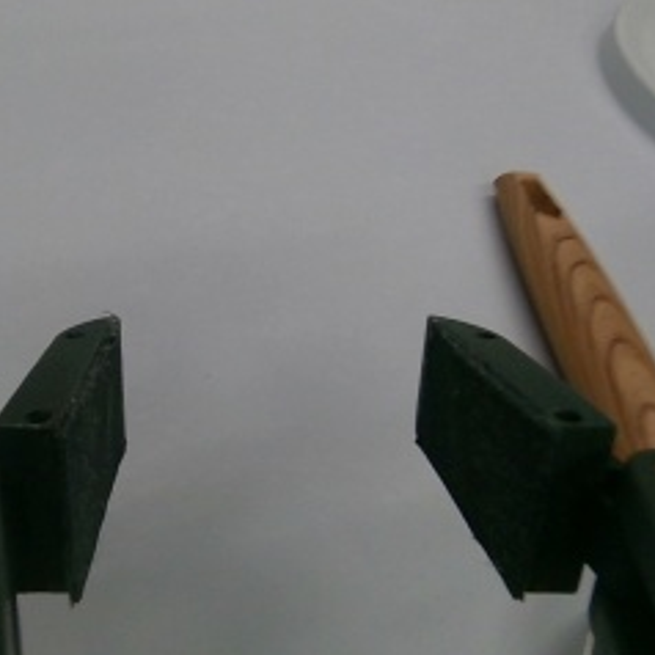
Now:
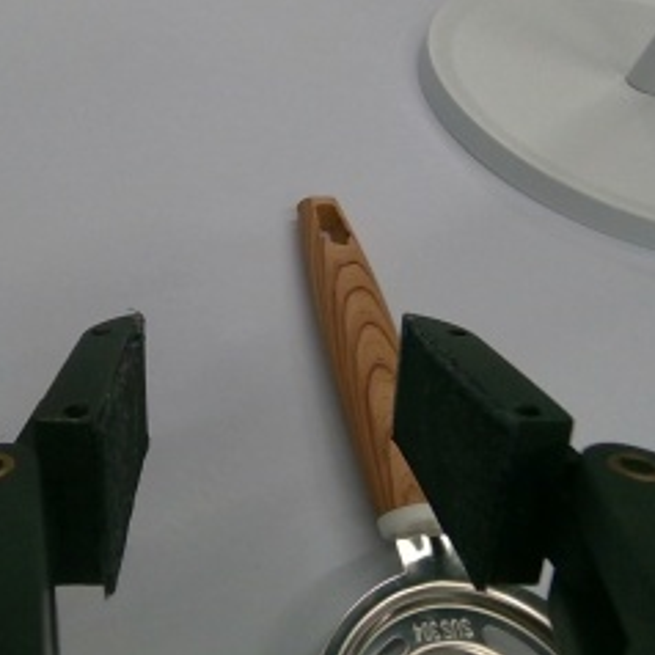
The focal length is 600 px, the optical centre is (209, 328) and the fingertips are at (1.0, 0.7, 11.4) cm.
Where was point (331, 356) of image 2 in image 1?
[553, 329]
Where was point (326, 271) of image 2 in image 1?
[542, 243]
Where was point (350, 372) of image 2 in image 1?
[584, 344]
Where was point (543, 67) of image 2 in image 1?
out of view
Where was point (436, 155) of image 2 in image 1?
[631, 146]
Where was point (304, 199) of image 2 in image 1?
[503, 174]
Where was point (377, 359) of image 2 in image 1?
[615, 334]
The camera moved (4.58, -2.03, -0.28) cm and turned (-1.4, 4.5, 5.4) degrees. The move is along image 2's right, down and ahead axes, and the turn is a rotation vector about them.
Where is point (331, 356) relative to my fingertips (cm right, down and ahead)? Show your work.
In image 1: (553, 329)
Lens distortion: small
Corrected for the turn = (553, 329) rotated by (1.4, -4.5, -5.4) degrees = (491, 286)
Shift in x = 491 - 331 = 160 px
Pixels from centre = 491 - 209 = 282 px
Depth = (focal length · move right - pixels from centre · move ahead) / shift = (600 · 4.58 - 282 · (-0.28)) / 160 = (2748 - (-78.96)) / 160 = 2826.96 / 160 = 17.7 cm
Right of the camera = (x - centre x) · depth / focal length = (331 - 209) · 17.7 / 600 = 3.6 cm
Down from the camera = (y - centre y) · depth / focal length = (356 - 328) · 17.7 / 600 = 0.8 cm
From the fingertips = (right, down, depth) - fingertips = (3.6, 0.8, 17.7) - (1.0, 0.7, 11.4) = (2.6, 0.1, 6.3) cm
Would closing now pinch that exact spot? no
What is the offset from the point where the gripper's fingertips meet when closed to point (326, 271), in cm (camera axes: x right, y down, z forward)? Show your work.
In image 1: (542, 243)
Lens distortion: small
Corrected for the turn = (542, 243) rotated by (1.4, -4.5, -5.4) degrees = (474, 204)
Shift in x = 474 - 326 = 148 px
Pixels from centre = 474 - 209 = 265 px
Depth = (focal length · move right - pixels from centre · move ahead) / shift = (600 · 4.58 - 265 · (-0.28)) / 148 = (2748 - (-74.2)) / 148 = 2822.2 / 148 = 19.1 cm
Right of the camera = (x - centre x) · depth / focal length = (326 - 209) · 19.1 / 600 = 3.7 cm
Down from the camera = (y - centre y) · depth / focal length = (271 - 328) · 19.1 / 600 = -1.8 cm
From the fingertips = (right, down, depth) - fingertips = (3.7, -1.8, 19.1) - (1.0, 0.7, 11.4) = (2.7, -2.5, 7.7) cm
Would closing now pinch that exact spot? no
